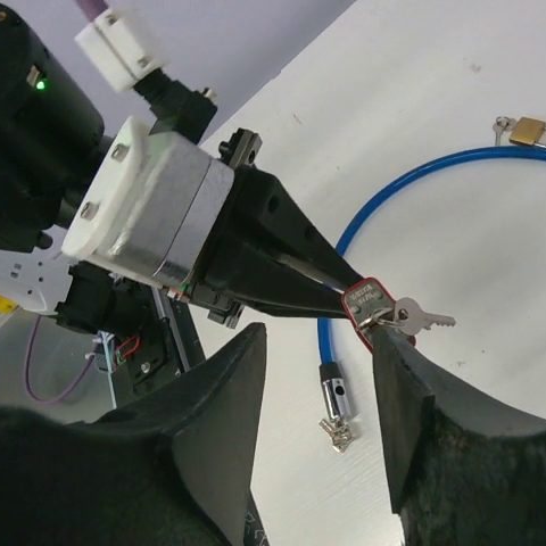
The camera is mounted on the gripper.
### Q: how far are the fingertips from the key located at (410, 315) (m)? Digits only.
0.041

